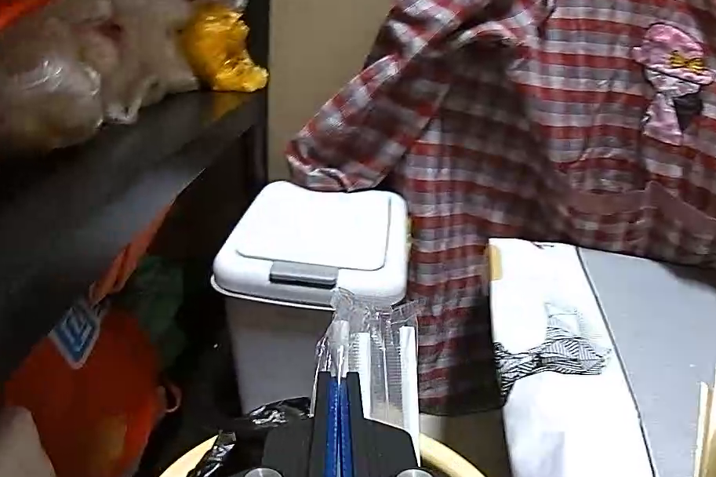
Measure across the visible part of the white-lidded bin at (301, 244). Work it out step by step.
Actual span ≈ 19.1 cm
Edges: (226, 305), (407, 261)
Span in pixels = √((407 − 226)² + (305 − 261)²) = 186 px
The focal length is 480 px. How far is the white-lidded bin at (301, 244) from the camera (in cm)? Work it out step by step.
Distance = focal length × actual span / span in pixels = 480 × 19.1 / 186 = 49.3 cm
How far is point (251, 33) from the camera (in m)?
0.553
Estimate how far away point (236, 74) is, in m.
0.551
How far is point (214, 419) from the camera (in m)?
0.598
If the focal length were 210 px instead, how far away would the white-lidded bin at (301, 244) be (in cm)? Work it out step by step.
Distance = focal length × actual span / span in pixels = 210 × 19.1 / 186 = 21.6 cm
